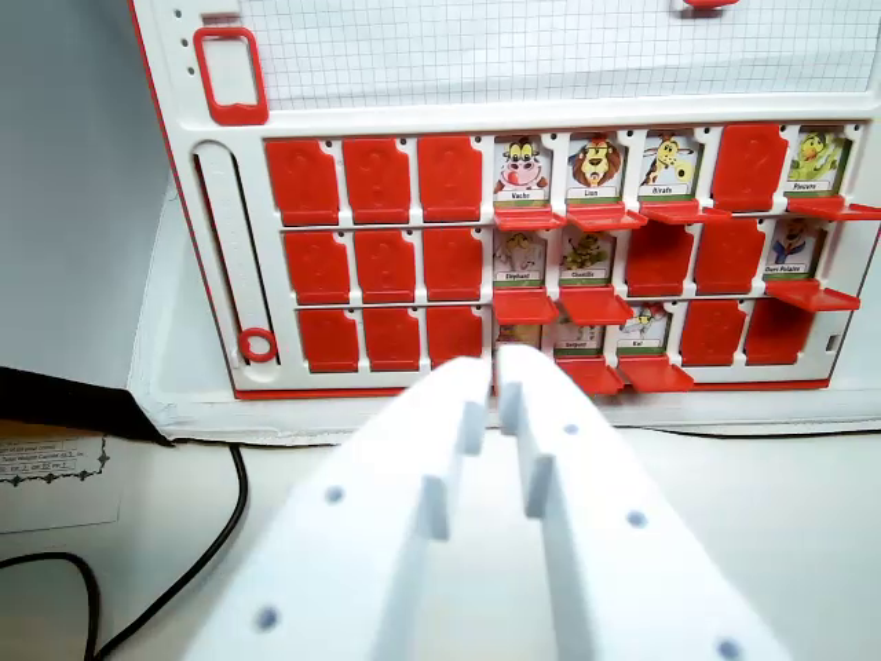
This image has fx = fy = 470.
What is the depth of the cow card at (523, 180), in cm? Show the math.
True size ≈ 3.0 cm
Endpoints: (523, 135), (523, 205)
Apparent size = 205 − 135 = 70 px
Depth = focal length × true size / apparent size = 470 × 3.0 / 70 = 20.1 cm
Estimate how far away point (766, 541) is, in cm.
23.6
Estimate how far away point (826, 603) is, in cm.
22.4
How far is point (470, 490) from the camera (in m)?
0.250
